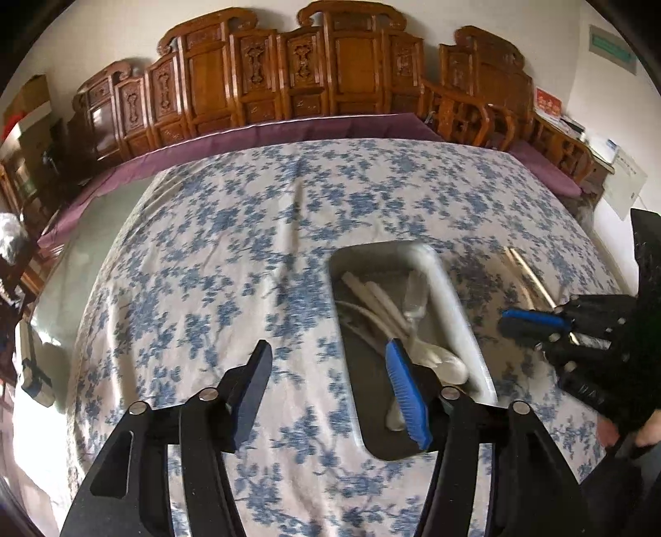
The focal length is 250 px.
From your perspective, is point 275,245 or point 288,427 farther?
point 275,245

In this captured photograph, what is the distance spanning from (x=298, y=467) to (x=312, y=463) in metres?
0.014

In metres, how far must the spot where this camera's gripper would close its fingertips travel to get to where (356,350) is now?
0.130

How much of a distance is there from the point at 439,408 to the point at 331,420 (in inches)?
6.60

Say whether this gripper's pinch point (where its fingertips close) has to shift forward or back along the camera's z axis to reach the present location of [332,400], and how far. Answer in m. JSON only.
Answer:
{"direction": "forward", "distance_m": 0.093}

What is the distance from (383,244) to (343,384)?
153 mm

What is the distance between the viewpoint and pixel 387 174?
1.500 ft

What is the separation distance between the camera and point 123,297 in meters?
0.291

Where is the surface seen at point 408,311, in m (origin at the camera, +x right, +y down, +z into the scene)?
(0.087, 0.034, 0.274)

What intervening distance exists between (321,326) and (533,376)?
0.271 m

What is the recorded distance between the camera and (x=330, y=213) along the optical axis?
0.383m

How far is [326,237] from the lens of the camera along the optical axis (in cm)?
35.1

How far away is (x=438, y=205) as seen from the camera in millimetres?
401

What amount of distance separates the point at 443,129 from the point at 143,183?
1.114 metres

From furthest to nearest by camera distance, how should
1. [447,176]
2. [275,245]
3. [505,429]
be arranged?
[447,176] → [275,245] → [505,429]

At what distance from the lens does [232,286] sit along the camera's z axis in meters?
0.304

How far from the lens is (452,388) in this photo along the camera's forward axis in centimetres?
8.0

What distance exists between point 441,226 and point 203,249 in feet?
1.207

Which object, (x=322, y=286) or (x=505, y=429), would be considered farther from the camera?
(x=322, y=286)

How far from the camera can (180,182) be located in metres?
0.470

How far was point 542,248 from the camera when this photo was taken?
34.6 cm

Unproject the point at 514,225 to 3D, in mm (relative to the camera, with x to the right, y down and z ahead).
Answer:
(349, -105, 379)

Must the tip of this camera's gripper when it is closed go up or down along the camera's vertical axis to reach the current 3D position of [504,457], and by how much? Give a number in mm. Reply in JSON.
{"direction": "down", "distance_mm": 20}

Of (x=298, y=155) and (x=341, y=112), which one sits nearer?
(x=298, y=155)

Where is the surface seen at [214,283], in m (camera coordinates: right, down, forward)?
(-0.151, 0.003, 0.307)

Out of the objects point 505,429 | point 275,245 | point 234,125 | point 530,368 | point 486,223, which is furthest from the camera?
point 234,125

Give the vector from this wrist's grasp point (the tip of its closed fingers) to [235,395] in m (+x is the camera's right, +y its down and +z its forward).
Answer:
(-0.033, 0.006, -0.052)
